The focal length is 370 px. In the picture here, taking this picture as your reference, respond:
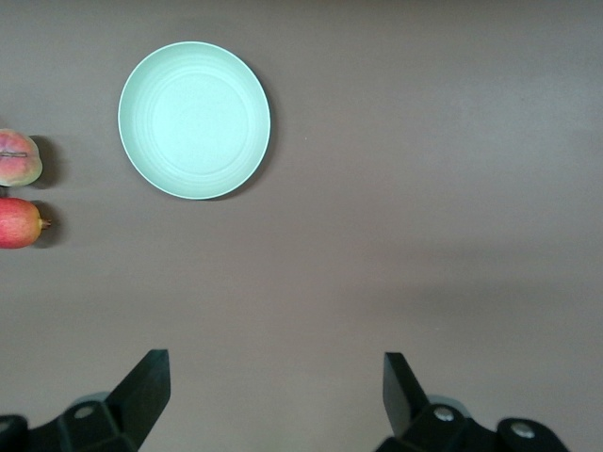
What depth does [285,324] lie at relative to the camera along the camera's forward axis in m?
0.609

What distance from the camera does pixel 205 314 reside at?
0.610 m

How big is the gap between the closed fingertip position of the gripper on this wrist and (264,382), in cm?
51.2

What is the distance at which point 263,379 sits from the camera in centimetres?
62.6

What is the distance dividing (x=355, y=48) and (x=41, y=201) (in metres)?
0.551

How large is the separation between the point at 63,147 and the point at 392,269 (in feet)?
1.833

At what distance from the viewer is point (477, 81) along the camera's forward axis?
0.542m

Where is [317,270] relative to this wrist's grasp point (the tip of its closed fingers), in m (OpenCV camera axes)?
(0.034, 0.011, 0.430)

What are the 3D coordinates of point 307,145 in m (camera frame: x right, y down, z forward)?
(0.006, -0.126, 0.563)

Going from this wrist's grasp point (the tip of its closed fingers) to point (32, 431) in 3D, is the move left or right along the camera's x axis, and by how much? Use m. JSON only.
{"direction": "left", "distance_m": 0.068}

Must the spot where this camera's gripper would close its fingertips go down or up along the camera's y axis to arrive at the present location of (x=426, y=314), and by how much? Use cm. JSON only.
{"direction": "down", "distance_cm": 8.4}

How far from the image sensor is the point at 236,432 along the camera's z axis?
644mm

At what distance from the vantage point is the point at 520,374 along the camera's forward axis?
61.4 centimetres

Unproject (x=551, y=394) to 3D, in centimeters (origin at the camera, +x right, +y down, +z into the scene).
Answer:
(42.4, 28.6, 61.8)

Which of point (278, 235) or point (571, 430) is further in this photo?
point (571, 430)

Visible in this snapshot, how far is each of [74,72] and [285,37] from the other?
0.327 metres

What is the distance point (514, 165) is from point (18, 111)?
776 millimetres

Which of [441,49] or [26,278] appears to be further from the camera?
[26,278]

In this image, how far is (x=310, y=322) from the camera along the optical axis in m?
0.608

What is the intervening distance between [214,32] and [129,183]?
26.6 cm

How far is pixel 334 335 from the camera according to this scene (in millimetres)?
611

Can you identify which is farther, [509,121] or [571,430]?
[571,430]

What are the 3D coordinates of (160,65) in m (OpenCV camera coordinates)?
(-0.211, -0.239, 0.533)

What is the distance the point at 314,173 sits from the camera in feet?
1.869

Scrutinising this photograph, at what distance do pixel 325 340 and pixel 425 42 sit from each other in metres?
0.491
